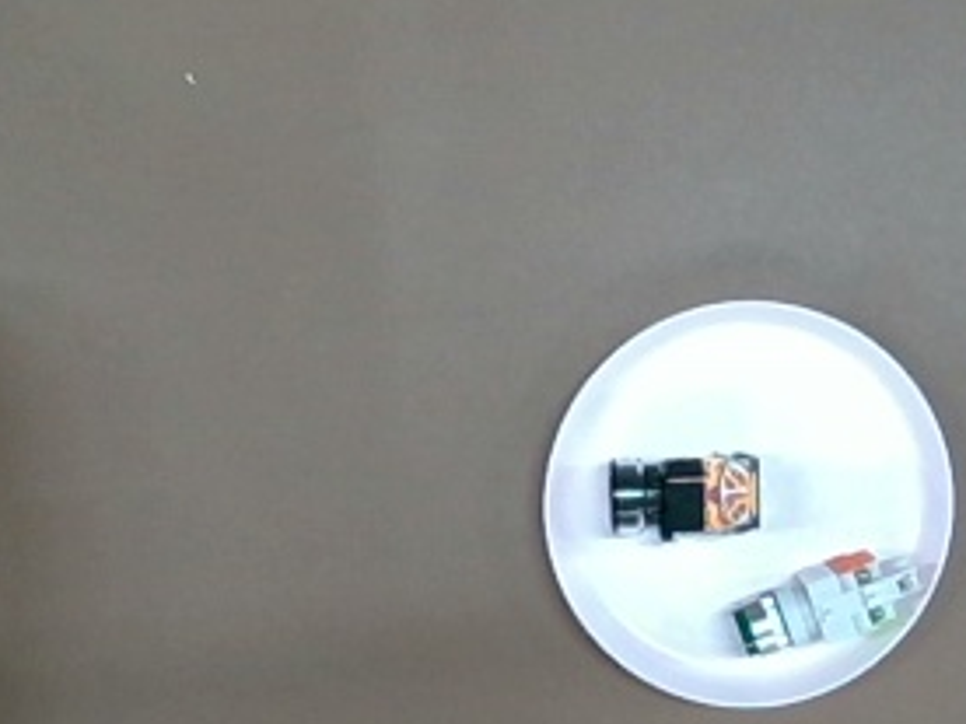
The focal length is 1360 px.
the white plate width estimate:
186 millimetres.
lens-to-white plate distance:
619 millimetres.
